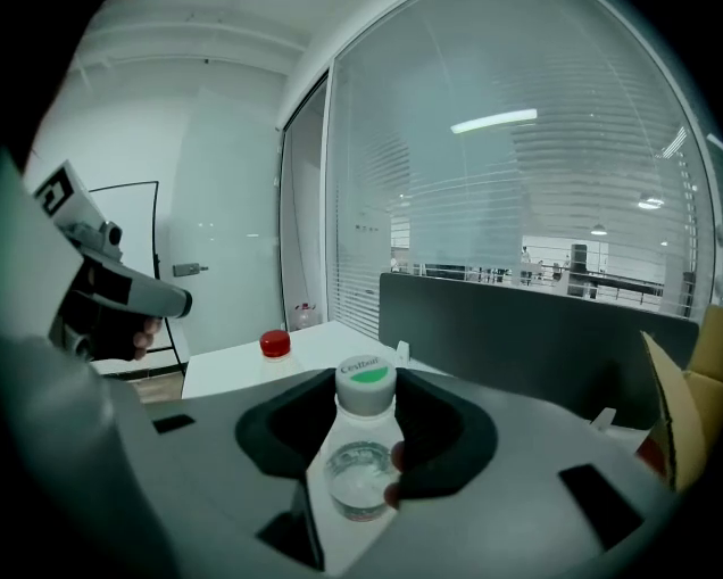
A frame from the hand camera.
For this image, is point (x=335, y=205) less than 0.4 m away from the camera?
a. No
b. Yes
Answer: a.
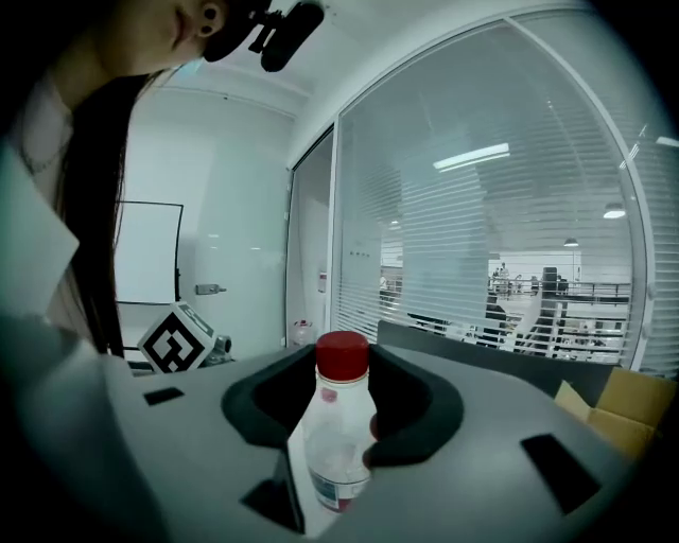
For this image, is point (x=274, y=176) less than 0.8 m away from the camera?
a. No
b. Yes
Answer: a.
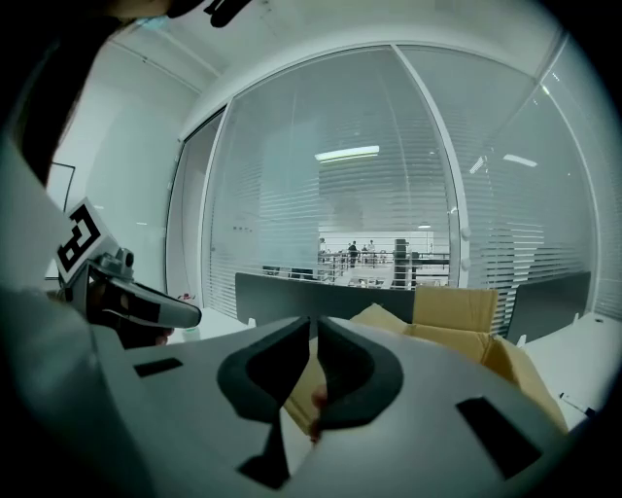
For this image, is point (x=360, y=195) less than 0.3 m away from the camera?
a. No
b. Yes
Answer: a.
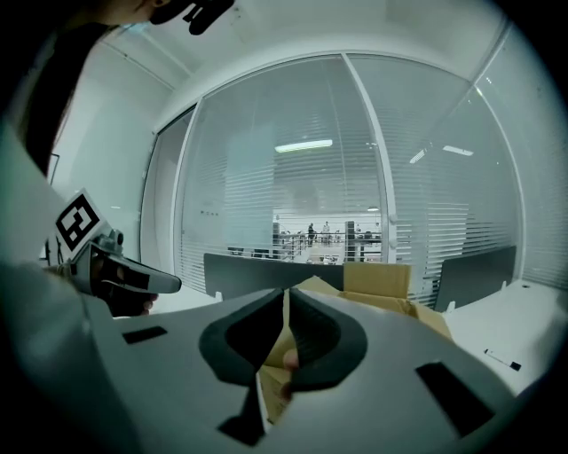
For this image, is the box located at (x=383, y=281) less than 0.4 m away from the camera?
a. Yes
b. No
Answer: a.
